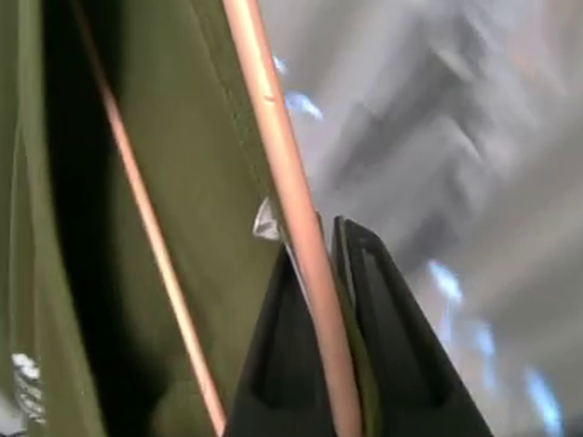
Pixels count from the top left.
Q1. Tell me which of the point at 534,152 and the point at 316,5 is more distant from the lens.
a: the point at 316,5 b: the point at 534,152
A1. a

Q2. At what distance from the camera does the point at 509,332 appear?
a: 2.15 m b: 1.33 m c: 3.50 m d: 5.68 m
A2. b

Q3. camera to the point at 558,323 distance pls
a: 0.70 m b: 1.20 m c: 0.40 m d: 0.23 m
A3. b

